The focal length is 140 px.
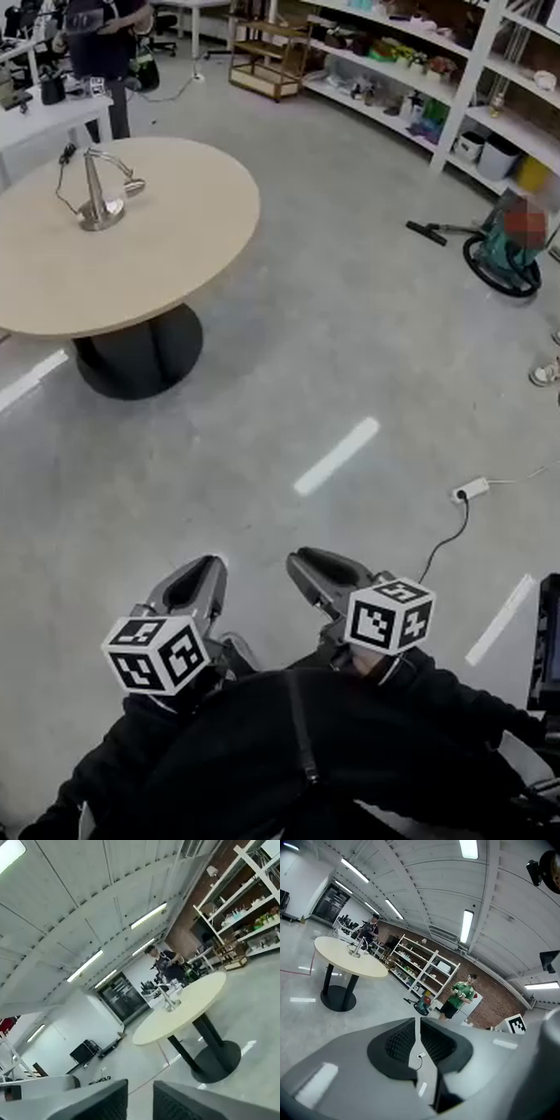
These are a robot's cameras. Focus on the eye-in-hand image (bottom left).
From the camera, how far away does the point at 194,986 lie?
55.21 inches

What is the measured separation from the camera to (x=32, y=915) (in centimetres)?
177.4

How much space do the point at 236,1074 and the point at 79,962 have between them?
15.078 feet

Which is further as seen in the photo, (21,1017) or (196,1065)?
(21,1017)

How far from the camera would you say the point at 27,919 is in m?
1.76

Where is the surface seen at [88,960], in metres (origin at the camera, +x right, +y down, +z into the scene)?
(-1.314, -0.516, 3.531)

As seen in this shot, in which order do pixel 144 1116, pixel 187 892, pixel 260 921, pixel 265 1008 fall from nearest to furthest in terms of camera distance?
pixel 144 1116
pixel 265 1008
pixel 260 921
pixel 187 892

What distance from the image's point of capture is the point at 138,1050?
2997mm

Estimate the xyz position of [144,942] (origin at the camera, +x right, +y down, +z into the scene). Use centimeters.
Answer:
(18.4, -169.6, 634.3)

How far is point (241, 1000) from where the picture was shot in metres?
1.85

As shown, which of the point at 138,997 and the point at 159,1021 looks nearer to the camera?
the point at 159,1021

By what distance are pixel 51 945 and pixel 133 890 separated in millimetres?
2177

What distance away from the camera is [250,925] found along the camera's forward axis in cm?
274.8

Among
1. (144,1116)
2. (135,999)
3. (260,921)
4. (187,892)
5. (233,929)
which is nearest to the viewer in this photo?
(144,1116)

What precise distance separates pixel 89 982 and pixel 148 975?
2.59 meters

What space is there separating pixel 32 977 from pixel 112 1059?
121.86 inches

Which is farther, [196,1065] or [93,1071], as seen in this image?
[93,1071]

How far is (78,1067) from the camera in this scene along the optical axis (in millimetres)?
4647

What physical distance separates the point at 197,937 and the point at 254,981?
10.798 ft

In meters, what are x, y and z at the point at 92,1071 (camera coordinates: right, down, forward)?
(-1.591, 2.918, 3.822)

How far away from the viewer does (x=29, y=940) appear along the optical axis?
2.08m

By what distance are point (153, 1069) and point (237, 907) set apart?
413.6 centimetres

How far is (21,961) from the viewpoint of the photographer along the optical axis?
2.23 meters
